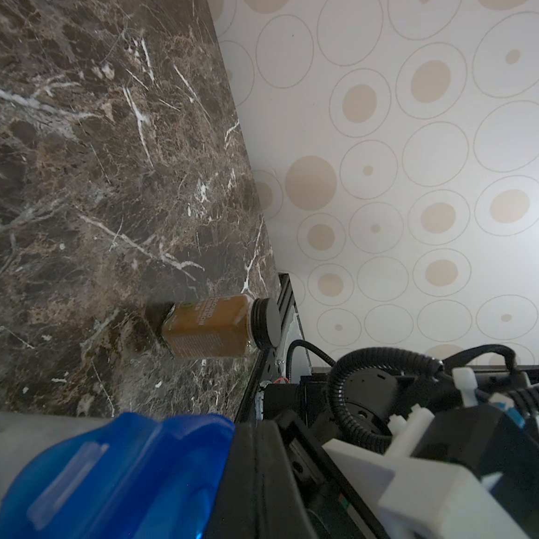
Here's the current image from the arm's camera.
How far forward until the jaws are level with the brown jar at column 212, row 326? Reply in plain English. The brown jar at column 212, row 326 is 0.159 metres ahead.
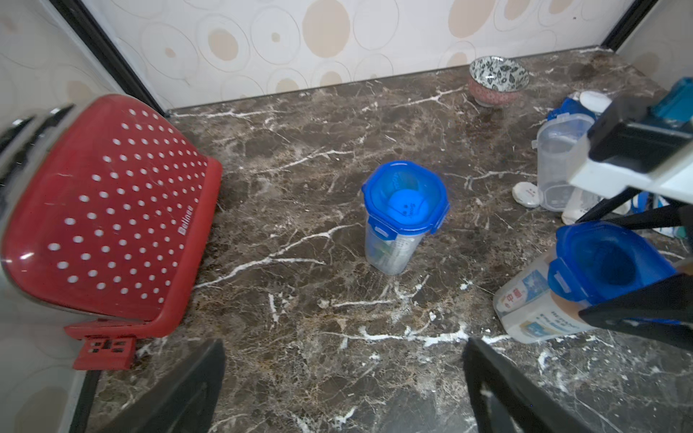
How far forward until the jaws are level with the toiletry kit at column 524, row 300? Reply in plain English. The toiletry kit at column 524, row 300 is 0.139 metres ahead.
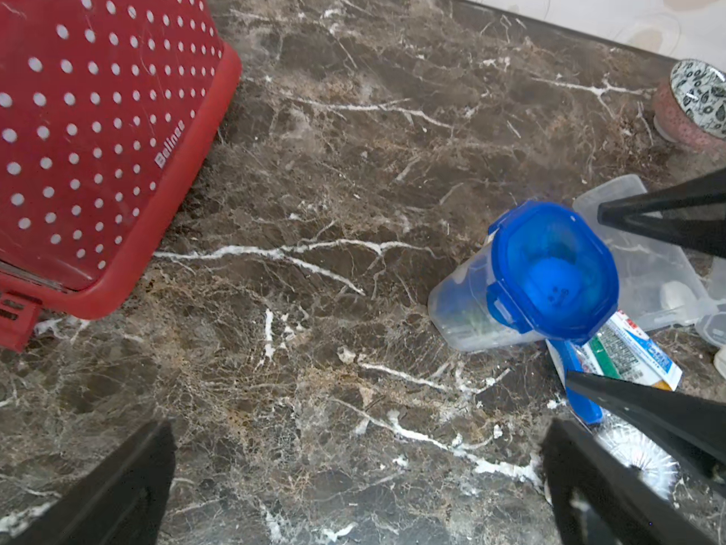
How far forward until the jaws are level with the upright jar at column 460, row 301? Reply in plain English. The upright jar at column 460, row 301 is 0.182 metres ahead.
